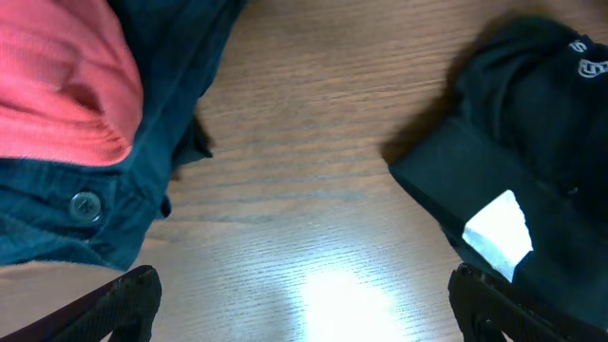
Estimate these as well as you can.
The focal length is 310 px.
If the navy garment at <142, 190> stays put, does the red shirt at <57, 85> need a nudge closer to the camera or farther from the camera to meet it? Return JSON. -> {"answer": "farther"}
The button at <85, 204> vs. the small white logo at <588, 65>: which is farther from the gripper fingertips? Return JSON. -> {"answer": "small white logo"}
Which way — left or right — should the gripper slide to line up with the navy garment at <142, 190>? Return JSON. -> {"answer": "left"}
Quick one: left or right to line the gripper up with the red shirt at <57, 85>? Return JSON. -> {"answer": "left"}
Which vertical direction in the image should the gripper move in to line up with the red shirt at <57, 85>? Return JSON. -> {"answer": "up"}
